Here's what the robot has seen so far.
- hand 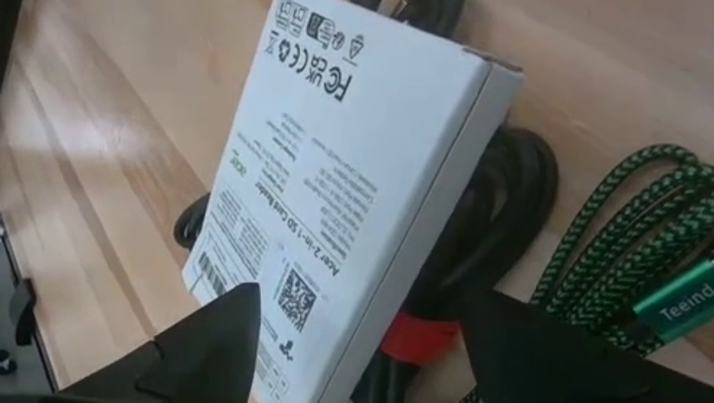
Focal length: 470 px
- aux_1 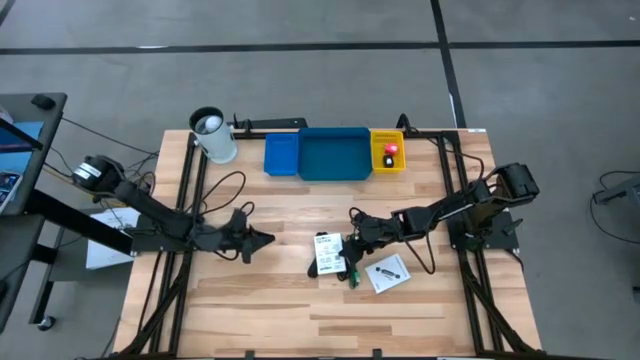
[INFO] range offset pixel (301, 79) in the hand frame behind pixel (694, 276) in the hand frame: 3.2 centimetres
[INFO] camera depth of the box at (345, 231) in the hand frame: 11.5 centimetres
